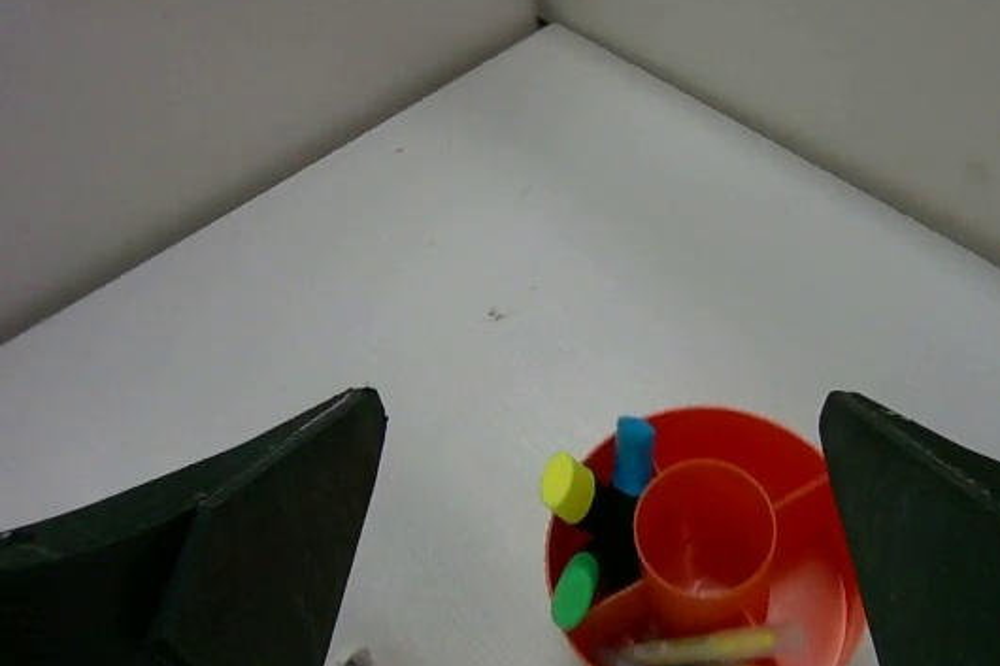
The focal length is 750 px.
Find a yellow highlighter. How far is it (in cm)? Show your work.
Location: (748, 644)
Edge pixels: (631, 660), (800, 636)
Span in the image = √((800 − 631)² + (660 − 636)²) = 171 px
Physical span ≈ 7.3 cm
Depth = focal length × physical span / span in the image = 750 × 7.3 / 171 = 32.0 cm
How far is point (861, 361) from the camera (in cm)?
50.0
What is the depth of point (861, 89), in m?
0.548
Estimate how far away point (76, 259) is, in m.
0.638
